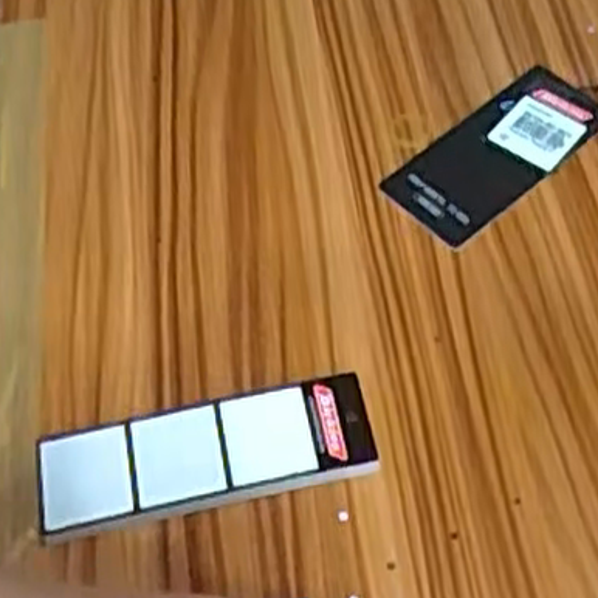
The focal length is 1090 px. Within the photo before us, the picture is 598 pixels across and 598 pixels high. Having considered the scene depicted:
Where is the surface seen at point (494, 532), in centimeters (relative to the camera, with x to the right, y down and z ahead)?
(7.0, 8.3, 39.3)

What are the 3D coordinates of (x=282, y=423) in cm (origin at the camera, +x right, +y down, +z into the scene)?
(-0.6, 4.6, 41.1)

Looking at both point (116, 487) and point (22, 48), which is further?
point (22, 48)

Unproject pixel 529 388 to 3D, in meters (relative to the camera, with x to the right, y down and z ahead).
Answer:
(0.090, 0.035, 0.425)

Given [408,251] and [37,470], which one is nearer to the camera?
[37,470]

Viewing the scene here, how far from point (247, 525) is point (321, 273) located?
0.366ft

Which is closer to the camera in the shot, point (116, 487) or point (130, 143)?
point (116, 487)

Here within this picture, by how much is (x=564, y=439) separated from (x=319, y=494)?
9.4 cm

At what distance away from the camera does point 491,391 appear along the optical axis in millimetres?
425

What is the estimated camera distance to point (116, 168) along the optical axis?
19.47 inches

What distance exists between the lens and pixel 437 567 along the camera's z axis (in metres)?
0.390

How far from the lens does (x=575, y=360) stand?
0.431m

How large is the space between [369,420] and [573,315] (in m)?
0.098

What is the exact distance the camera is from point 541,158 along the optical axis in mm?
488

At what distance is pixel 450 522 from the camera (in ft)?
1.300

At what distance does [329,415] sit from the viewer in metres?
0.411

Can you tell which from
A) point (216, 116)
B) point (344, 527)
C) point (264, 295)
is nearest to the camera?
point (344, 527)

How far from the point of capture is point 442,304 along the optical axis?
1.471ft

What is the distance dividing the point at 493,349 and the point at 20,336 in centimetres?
19.1

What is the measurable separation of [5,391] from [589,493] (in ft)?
0.741

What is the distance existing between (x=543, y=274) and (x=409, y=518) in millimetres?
120

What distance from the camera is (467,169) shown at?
1.605 ft

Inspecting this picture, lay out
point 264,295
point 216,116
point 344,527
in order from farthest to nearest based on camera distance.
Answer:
point 216,116, point 264,295, point 344,527
